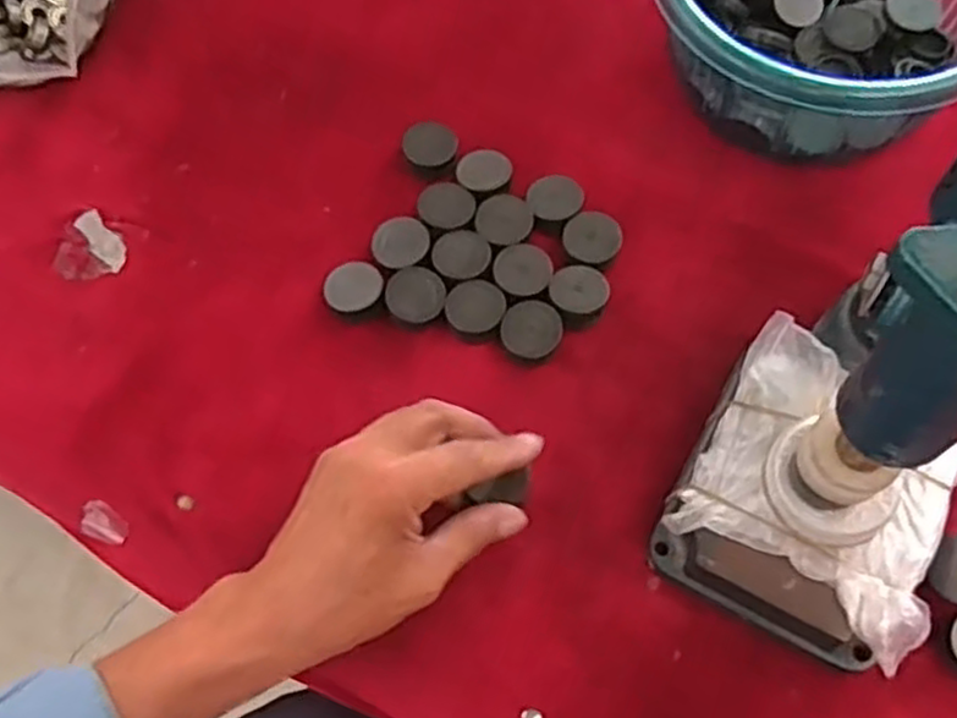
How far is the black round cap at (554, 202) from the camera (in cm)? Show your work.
Edge pixels: (524, 198), (585, 198)
True size ≈ 3.6 cm
Apparent size = 585 - 524 = 61 px
Focal length ≈ 860 px
Distance = focal length × true size / apparent size = 860 × 3.6 / 61 = 50.8 cm
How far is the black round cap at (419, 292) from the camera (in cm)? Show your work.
Edge pixels: (384, 295), (446, 295)
True size ≈ 3.5 cm
Apparent size = 446 - 384 = 62 px
Distance = focal length × true size / apparent size = 860 × 3.5 / 62 = 48.5 cm
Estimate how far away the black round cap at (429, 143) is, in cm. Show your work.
Edge pixels: (400, 147), (459, 147)
True size ≈ 3.5 cm
Apparent size = 459 - 400 = 59 px
Distance = focal length × true size / apparent size = 860 × 3.5 / 59 = 51.0 cm
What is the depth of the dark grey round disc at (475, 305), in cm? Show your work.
Edge pixels: (443, 309), (506, 309)
True size ≈ 3.5 cm
Apparent size = 506 - 443 = 63 px
Distance = focal length × true size / apparent size = 860 × 3.5 / 63 = 47.8 cm
